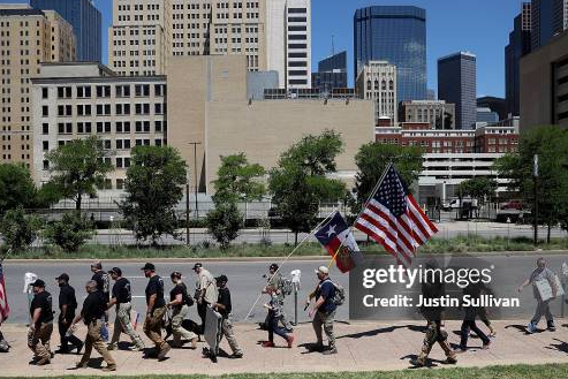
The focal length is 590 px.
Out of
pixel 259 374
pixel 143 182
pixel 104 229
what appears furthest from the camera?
pixel 104 229

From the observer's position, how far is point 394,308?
600 inches

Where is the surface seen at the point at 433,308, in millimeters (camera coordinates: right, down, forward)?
(2710, 2148, 10564)

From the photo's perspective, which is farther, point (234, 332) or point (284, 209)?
point (284, 209)

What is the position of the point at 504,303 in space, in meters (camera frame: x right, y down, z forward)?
(6.01, 3.12, 15.94)

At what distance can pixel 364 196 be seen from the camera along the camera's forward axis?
1396 inches

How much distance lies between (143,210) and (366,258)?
1326 cm

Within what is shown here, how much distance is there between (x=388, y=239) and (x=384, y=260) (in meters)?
11.6

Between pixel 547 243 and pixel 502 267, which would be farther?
pixel 547 243

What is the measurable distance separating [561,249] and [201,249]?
19.7m

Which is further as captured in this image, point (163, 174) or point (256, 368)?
point (163, 174)

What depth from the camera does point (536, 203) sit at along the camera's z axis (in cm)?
3301

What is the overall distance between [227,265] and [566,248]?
18.9 meters

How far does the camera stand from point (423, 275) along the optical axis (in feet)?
39.3

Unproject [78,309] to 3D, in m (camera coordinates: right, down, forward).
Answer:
(-5.92, 3.46, 16.89)

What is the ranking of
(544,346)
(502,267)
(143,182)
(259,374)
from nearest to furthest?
(259,374) < (544,346) < (502,267) < (143,182)

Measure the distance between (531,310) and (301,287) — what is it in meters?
7.61

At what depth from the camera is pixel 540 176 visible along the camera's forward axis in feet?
121

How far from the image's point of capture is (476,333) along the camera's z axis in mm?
12571

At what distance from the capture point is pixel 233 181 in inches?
2626

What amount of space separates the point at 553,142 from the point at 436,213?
61.3 ft

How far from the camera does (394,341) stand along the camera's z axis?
41.6 ft

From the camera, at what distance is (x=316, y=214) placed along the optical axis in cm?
3356
